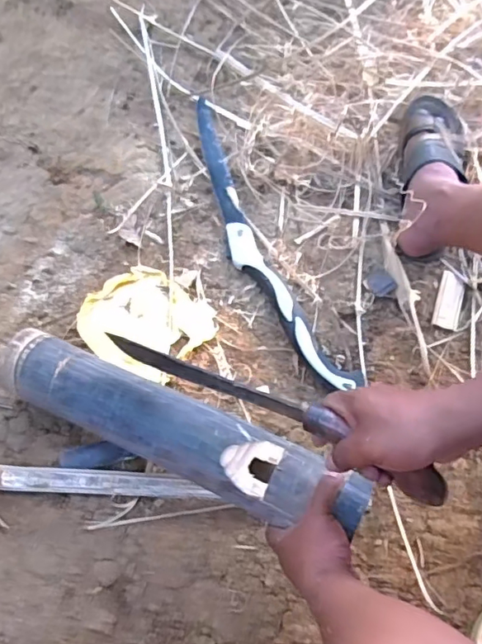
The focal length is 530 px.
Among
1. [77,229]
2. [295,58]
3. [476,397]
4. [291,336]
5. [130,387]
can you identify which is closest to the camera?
[476,397]

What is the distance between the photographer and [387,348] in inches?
30.77

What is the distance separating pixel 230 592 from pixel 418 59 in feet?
2.925

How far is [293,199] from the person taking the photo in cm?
87.7

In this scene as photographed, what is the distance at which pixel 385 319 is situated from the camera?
80.4 cm

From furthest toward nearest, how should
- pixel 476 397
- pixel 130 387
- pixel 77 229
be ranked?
1. pixel 77 229
2. pixel 130 387
3. pixel 476 397

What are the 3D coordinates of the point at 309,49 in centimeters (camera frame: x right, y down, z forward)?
(12.8, -51.1, 102.4)

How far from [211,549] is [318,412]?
0.941 ft

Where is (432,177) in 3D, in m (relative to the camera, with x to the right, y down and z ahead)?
(0.277, -0.208, 0.789)

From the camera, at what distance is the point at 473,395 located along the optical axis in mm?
399

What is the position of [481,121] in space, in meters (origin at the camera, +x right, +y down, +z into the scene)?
(0.399, -0.331, 0.908)

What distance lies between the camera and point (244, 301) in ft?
2.622

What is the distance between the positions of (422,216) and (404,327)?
160 millimetres

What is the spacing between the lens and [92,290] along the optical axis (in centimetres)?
82.0

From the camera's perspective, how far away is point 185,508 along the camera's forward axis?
2.202 feet

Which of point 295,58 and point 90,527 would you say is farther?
point 295,58

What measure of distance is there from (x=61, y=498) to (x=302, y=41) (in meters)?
0.915

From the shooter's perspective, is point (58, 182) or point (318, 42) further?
point (318, 42)

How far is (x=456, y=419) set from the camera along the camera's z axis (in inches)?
15.88

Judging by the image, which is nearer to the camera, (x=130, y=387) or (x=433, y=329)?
(x=130, y=387)

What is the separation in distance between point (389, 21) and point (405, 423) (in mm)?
919

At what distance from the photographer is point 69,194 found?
35.12 inches

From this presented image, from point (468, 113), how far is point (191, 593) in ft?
2.808
